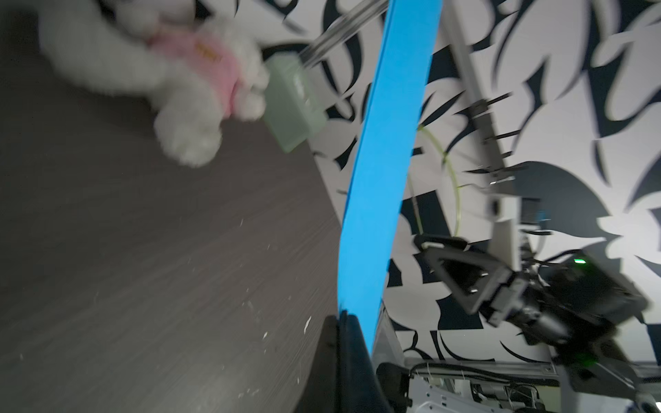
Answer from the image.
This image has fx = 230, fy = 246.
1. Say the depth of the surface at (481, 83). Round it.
roughly 56 centimetres
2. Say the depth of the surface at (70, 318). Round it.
roughly 23 centimetres
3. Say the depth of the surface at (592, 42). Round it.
roughly 47 centimetres
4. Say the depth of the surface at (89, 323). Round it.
roughly 24 centimetres
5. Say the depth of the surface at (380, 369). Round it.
roughly 52 centimetres
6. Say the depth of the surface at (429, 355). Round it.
roughly 80 centimetres
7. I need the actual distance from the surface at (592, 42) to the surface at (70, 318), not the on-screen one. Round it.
roughly 93 centimetres
